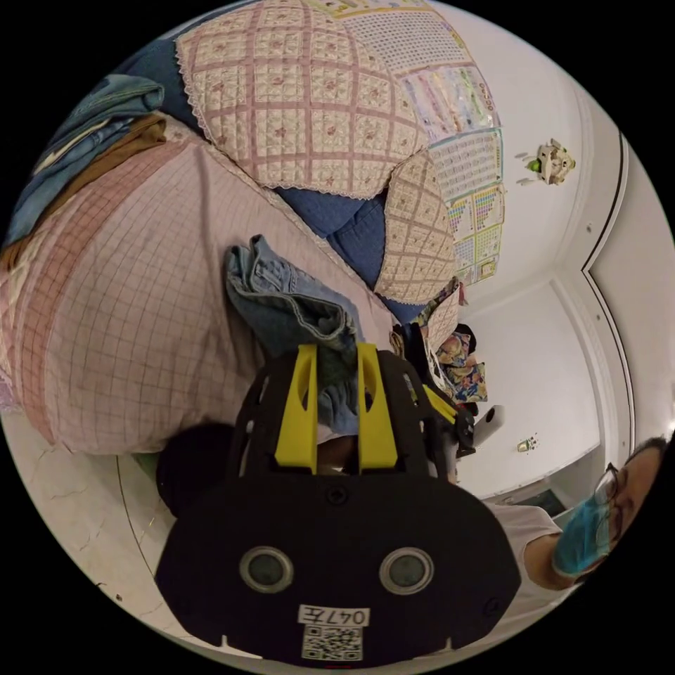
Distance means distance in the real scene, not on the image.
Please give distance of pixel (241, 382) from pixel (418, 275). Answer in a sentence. The distance from pixel (241, 382) to pixel (418, 275) is 171 cm.
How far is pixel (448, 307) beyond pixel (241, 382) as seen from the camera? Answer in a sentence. Relative to pixel (241, 382), pixel (448, 307) is further back by 213 cm.
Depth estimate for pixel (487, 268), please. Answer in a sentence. From where the picture was taken, pixel (487, 268) is about 276 cm away.
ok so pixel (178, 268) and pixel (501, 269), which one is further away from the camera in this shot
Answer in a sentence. Between pixel (178, 268) and pixel (501, 269), the one lying at greater depth is pixel (501, 269).
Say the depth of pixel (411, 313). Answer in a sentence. The camera sees pixel (411, 313) at a depth of 207 cm.
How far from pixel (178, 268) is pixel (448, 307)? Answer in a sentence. In the real scene, pixel (448, 307) and pixel (178, 268) are separated by 292 cm, point to point.
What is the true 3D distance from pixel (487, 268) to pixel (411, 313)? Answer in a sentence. In the real scene, pixel (487, 268) and pixel (411, 313) are separated by 217 cm, point to point.
